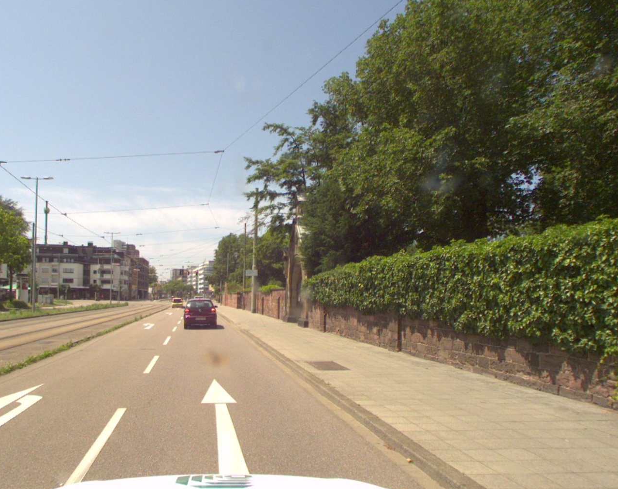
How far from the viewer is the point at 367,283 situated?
13.9m

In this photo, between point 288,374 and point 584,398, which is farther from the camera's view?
point 288,374

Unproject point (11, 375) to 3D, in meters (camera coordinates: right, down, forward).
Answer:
(-5.87, 2.52, 8.12)

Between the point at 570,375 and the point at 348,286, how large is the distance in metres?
8.53

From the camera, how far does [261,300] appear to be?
38001 millimetres

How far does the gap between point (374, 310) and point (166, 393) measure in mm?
8337

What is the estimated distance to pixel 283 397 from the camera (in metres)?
6.80

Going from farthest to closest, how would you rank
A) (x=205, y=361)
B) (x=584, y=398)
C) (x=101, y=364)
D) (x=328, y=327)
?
(x=328, y=327) > (x=205, y=361) > (x=101, y=364) > (x=584, y=398)

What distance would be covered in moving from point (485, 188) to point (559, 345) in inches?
416

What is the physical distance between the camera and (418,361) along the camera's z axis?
10423 mm

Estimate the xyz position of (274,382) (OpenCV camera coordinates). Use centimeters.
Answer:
(-62, 234, 792)

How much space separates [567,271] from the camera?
705 cm

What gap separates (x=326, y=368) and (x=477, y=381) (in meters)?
2.62

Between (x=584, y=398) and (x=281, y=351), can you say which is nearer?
(x=584, y=398)

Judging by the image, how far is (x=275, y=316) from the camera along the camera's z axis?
30.5m

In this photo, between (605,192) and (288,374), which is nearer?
(288,374)

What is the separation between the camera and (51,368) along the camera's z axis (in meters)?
9.03

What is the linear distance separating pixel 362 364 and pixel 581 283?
172 inches

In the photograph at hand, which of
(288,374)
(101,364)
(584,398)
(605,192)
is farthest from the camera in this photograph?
(605,192)

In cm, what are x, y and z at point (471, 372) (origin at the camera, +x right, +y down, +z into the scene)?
(284, 232, 917)

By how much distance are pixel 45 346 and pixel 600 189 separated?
16.8m

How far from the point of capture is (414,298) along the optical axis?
37.6ft

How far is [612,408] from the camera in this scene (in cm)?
646
